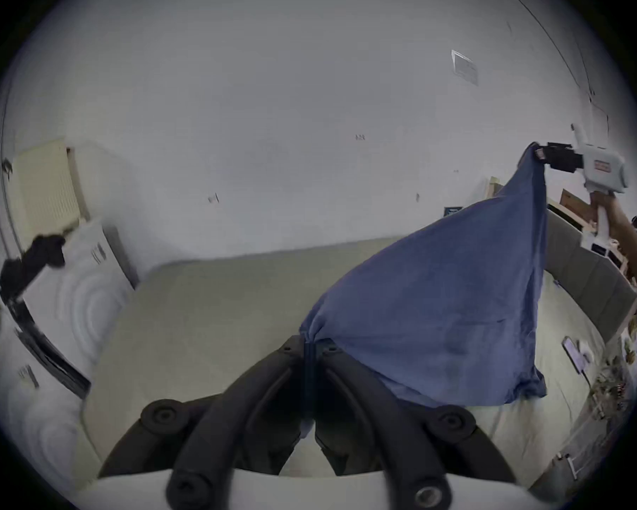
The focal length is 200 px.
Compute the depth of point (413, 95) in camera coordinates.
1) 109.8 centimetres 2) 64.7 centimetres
2
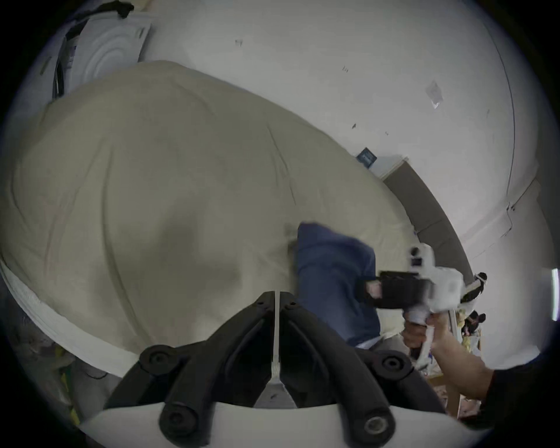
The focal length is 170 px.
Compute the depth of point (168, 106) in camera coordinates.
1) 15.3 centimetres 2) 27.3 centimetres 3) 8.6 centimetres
2
